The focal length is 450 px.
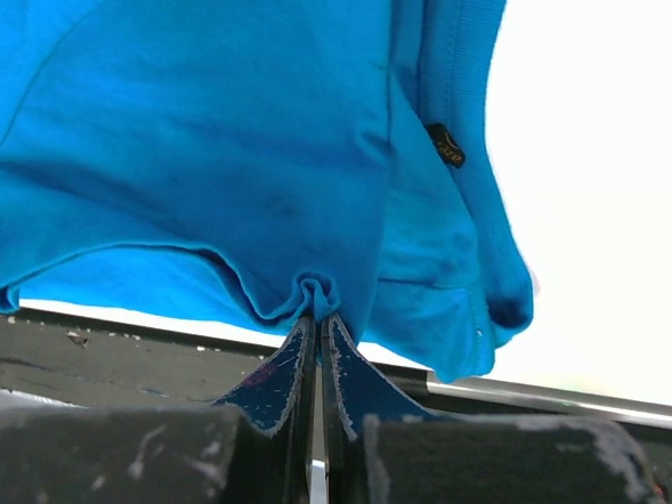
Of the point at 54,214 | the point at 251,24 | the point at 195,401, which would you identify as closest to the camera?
the point at 251,24

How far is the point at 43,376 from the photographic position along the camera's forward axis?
1.332 feet

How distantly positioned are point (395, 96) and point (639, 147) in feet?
0.266

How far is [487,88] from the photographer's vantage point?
0.143 meters

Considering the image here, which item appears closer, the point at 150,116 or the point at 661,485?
the point at 150,116

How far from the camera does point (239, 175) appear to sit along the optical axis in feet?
0.606

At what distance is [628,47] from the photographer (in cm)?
13.0

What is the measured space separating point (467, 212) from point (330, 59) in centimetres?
7.2

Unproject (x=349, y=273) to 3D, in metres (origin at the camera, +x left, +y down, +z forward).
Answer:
(-0.006, 0.009, 0.182)

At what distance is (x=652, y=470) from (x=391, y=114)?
0.234 meters

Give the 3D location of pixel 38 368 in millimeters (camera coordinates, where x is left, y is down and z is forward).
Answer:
(272, 107, 399)

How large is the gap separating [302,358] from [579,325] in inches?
5.91

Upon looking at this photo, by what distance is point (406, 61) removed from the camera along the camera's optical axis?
14.4 centimetres

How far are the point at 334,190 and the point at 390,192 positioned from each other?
0.85 inches

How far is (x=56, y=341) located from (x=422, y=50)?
1.182 ft

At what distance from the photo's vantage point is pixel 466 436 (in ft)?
0.109

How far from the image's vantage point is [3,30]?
0.578 ft

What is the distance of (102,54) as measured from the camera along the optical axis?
0.170 meters

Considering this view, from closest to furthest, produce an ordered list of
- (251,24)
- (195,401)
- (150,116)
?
(251,24), (150,116), (195,401)

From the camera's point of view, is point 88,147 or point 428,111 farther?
point 88,147

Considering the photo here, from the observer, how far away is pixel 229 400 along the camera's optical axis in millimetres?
77

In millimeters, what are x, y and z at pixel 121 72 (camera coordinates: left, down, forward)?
(83, -69, 172)
